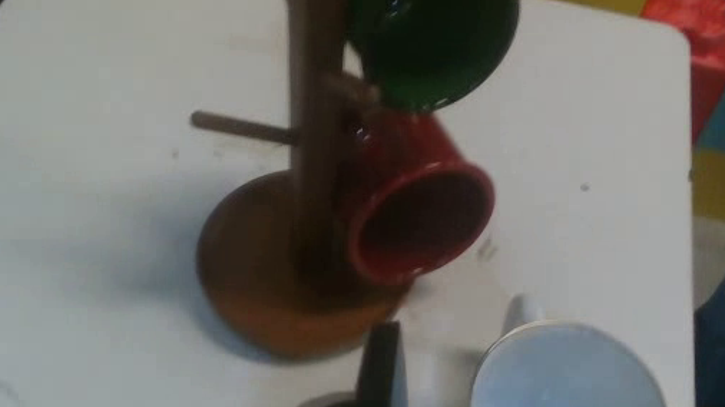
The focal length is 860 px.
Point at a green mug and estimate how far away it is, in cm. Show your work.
Position in the image: (433, 3)
Edges: (348, 2), (518, 12)
Span in the image = sqrt((518 - 348)**2 + (12 - 2)**2) = 170 px
Actual span ~ 8.8 cm
Depth = focal length * actual span / span in the image = 860 * 8.8 / 170 = 44.5 cm
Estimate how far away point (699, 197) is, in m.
1.392
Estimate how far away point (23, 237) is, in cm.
58.4
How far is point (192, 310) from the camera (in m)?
0.568
